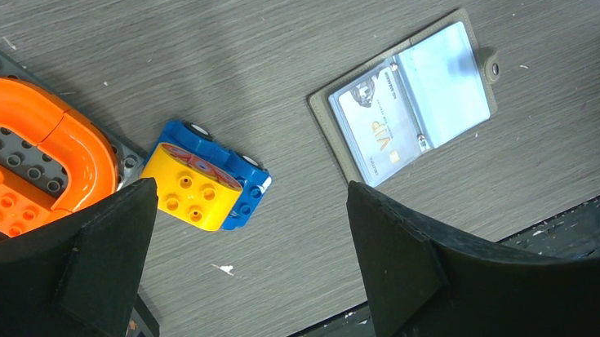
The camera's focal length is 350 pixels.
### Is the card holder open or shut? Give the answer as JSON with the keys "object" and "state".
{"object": "card holder", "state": "open"}

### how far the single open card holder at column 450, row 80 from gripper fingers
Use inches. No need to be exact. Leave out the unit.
10

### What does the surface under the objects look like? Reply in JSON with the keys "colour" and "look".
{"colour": "grey", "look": "wood grain"}

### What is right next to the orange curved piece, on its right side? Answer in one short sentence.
A yellow and blue toy vehicle is next to the orange curved piece.

